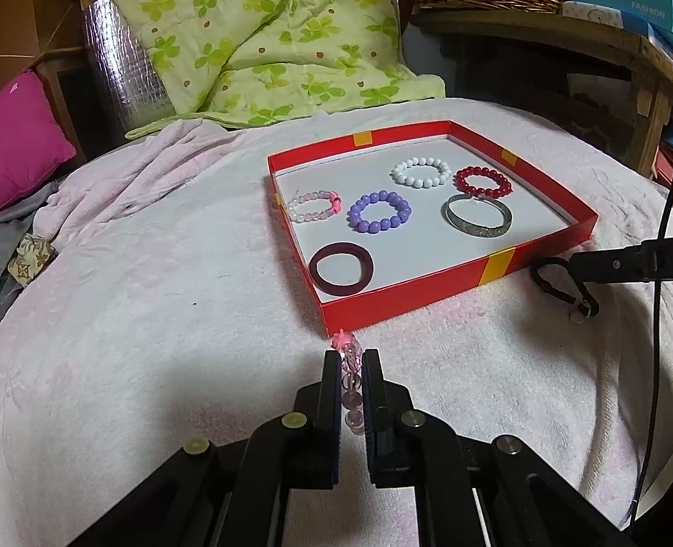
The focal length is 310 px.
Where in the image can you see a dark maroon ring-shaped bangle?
(341, 268)

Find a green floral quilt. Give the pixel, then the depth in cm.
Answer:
(255, 20), 63.8 cm

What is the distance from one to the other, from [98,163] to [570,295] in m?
0.802

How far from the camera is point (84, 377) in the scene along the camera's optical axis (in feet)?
0.650

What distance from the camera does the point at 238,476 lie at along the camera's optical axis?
0.057 meters

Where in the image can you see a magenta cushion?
[9, 153]

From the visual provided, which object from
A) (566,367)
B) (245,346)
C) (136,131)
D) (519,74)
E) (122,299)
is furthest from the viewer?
(519,74)

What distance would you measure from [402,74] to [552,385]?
0.908m

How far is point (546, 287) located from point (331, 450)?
20.6 centimetres

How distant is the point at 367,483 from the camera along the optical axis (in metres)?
0.134

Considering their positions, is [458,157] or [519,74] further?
[519,74]

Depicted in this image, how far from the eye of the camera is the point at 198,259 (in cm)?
28.9

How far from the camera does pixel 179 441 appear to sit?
15.8 centimetres

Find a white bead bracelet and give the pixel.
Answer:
[421, 172]

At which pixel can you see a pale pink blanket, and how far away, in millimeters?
(142, 336), 226 millimeters

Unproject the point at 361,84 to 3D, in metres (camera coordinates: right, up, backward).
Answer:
(0.063, 0.495, -0.711)

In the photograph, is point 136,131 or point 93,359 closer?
point 93,359

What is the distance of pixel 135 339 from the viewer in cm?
22.4

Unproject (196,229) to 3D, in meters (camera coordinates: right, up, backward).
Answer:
(-0.159, 0.051, -0.328)

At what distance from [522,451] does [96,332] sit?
1.086 ft

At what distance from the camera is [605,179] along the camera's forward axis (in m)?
0.315

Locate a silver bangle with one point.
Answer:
[478,216]

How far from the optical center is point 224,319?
229mm
